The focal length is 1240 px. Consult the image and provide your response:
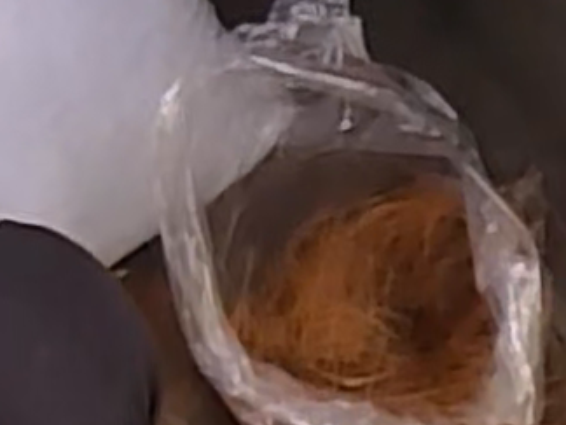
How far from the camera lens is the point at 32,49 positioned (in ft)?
2.38

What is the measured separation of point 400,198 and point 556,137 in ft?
0.39

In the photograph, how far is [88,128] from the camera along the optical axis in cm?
75.9

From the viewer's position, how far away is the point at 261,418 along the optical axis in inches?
28.18

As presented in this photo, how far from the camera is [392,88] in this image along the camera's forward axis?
0.67m

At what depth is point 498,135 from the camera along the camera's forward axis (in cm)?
89.7

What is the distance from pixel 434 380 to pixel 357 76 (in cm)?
19.4

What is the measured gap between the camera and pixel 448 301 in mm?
816

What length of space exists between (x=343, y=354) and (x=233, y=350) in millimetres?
100

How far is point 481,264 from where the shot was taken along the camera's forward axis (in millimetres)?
687

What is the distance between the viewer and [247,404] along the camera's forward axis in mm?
702

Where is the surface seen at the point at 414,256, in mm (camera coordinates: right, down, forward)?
(87, 29, 820)

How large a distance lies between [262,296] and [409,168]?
131 mm

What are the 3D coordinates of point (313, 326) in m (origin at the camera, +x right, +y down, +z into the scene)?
(0.019, 0.071, 0.773)

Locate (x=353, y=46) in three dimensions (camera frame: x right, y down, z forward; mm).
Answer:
(39, -92, 695)

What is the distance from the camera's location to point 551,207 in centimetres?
85.7

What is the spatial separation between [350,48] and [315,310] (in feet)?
0.58

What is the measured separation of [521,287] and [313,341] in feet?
0.49
